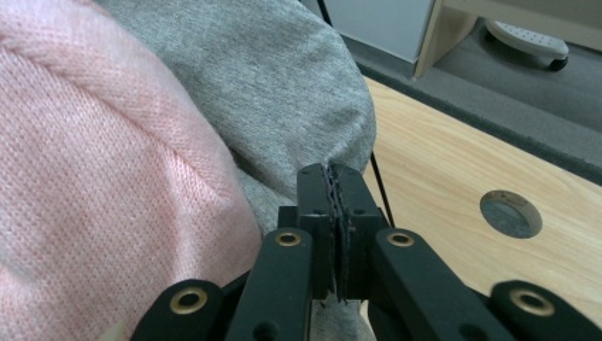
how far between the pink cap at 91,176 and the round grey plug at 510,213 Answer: About 316 millimeters.
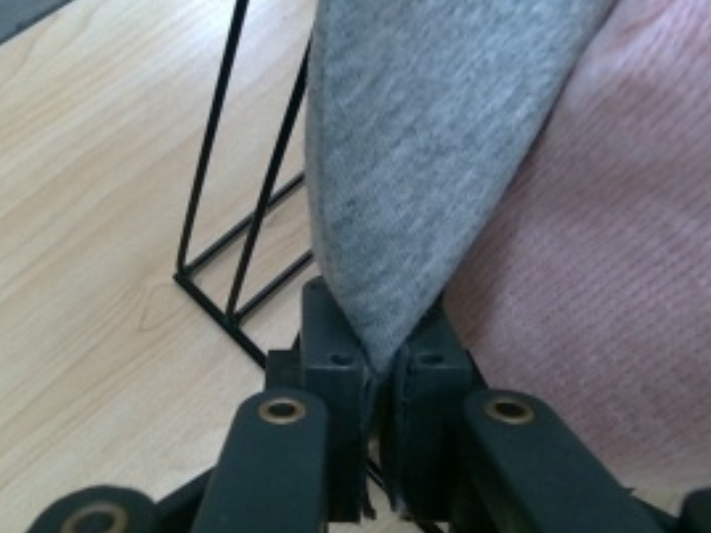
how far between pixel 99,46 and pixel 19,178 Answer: About 89 millimeters.
